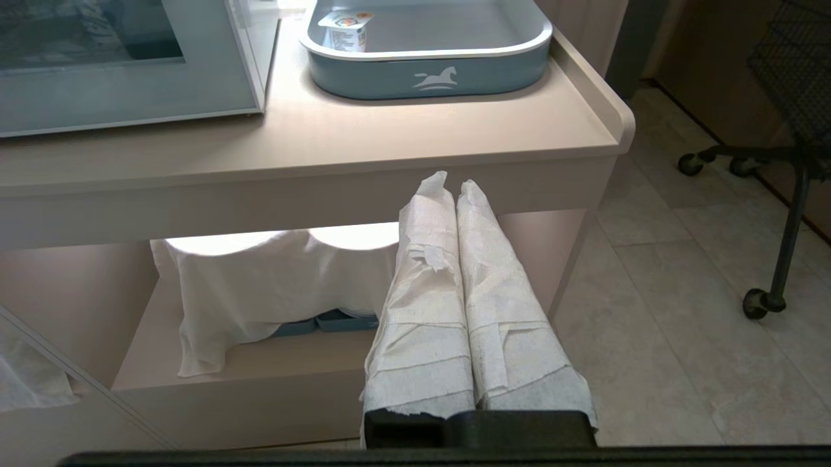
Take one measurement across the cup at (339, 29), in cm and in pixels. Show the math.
True span ≈ 6.3 cm
Endpoints: (319, 27), (366, 33)
Apparent span = √((366 - 319)² + (33 - 27)²) = 47 px
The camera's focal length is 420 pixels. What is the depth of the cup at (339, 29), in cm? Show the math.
Distance from the camera = focal length · true span / apparent span = 420 · 6.3 / 47 = 56.3 cm
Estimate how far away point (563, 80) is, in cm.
58.3
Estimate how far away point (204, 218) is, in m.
0.501
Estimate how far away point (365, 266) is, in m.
0.728
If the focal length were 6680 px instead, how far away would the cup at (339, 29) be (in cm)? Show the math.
Distance from the camera = focal length · true span / apparent span = 6680 · 6.3 / 47 = 895.4 cm
